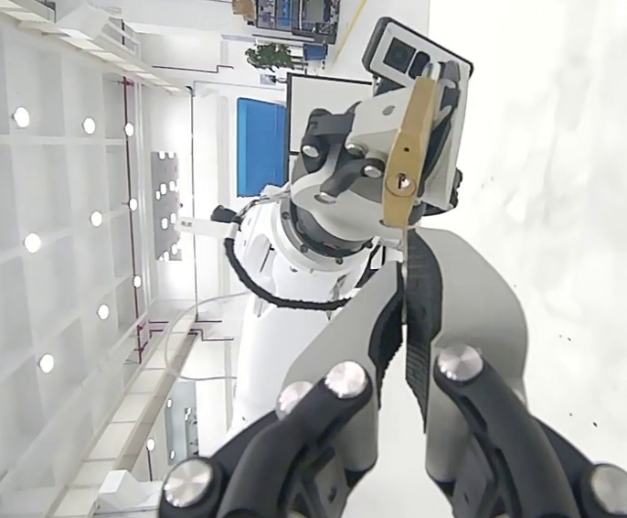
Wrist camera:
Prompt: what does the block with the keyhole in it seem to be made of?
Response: metal, probably brass

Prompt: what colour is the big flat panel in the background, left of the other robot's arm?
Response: bright blue

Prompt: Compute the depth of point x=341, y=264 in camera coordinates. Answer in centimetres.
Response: 31 centimeters.

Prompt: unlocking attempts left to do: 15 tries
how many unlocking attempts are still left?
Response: there are 15 tries left.

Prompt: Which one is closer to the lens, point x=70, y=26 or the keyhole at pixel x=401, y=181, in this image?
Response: The keyhole at pixel x=401, y=181.

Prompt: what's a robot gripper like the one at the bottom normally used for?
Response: it's used for grabbing and holding things.

